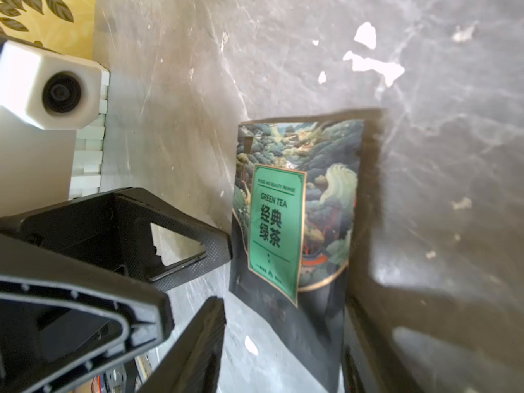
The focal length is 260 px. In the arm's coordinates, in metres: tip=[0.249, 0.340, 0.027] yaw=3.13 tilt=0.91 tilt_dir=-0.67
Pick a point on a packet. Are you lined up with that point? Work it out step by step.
Packet: pixel (292, 217)
Going straight down, the gripper lands at: (306, 297)
Error right in the image ≈ -0.006 m
Error up in the image ≈ 0.030 m
Image right, in the arm's axes = (cos(yaw), sin(yaw)) = (cos(3.13), sin(3.13)) = (-1.000, 0.012)
Image up, in the arm's axes = (-sin(yaw), cos(yaw)) = (-0.012, -1.000)
Move = error right * image right + error up * image up = -0.006 * (-1.000, 0.012) + 0.030 * (-0.012, -1.000) = (0.006, -0.030) m
Goal = tip + move = (0.249, 0.340) + (0.006, -0.030) = (0.255, 0.310) m
Length of the move = sqrt(0.006^2 + (-0.030)^2) = 0.031 m
Lined up (within 0.02 m)? 0.031 >= 0.02, so no
